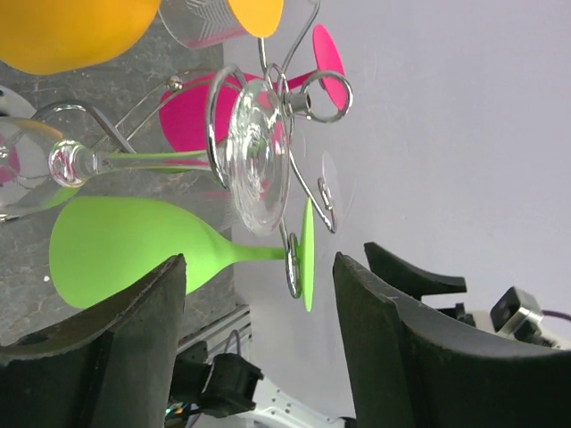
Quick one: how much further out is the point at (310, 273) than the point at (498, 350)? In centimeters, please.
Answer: 17.7 cm
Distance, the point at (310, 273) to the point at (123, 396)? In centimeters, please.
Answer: 16.9 cm
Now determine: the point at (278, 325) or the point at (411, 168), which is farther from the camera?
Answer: the point at (278, 325)
